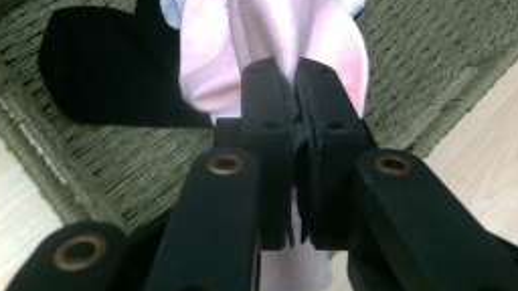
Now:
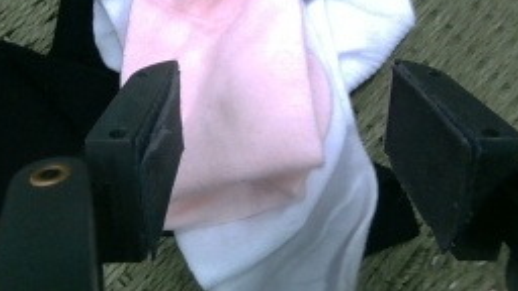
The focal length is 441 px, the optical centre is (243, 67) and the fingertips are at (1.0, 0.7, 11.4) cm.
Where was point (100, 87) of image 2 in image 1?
[166, 37]
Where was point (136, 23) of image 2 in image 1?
out of view
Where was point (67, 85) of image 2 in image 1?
[148, 34]
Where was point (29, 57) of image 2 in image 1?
[126, 19]
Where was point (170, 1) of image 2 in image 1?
out of view
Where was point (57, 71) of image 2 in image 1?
[142, 27]
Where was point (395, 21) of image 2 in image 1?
[353, 4]
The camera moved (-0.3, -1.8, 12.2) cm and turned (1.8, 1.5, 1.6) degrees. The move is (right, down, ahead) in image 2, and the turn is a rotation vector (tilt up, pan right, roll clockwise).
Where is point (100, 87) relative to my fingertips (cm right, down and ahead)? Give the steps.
Same point in image 1: (166, 37)
Lens distortion: small
With the camera's turn undone = (166, 37) rotated by (-1.8, -1.5, -1.6) degrees = (154, 53)
Parallax in x = 154 - 100 = 54 px
Pixels from centre = 154 - 243 = -89 px
Depth = (focal length * move right - pixels from centre * move ahead) / parallax = (441 * (-0.3) - (-89) * 12.2) / 54 = (-132.3 - (-1085.8)) / 54 = 953.5 / 54 = 17.7 cm
Right of the camera = (x - centre x) * depth / focal length = (100 - 243) * 17.7 / 441 = -5.7 cm
Down from the camera = (y - centre y) * depth / focal length = (87 - 67) * 17.7 / 441 = 0.8 cm
Offset = (right, down, depth) - fingertips = (-5.7, 0.8, 17.7) - (1.0, 0.7, 11.4) = (-6.7, 0.1, 6.3) cm
Between the fingers? no
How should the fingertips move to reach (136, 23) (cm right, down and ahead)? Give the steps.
Same point in image 1: out of view, so can't triangulate
Depth ~ 16.7 cm
Right of the camera = (x - centre x) * depth / focal length = (136 - 243) * 16.7 / 441 = -4.1 cm
Down from the camera = (y - centre y) * depth / focal length = (23 - 67) * 16.7 / 441 = -1.7 cm
Offset = (right, down, depth) - fingertips = (-4.1, -1.7, 16.7) - (1.0, 0.7, 11.4) = (-5.1, -2.4, 5.3) cm
Between the fingers? no
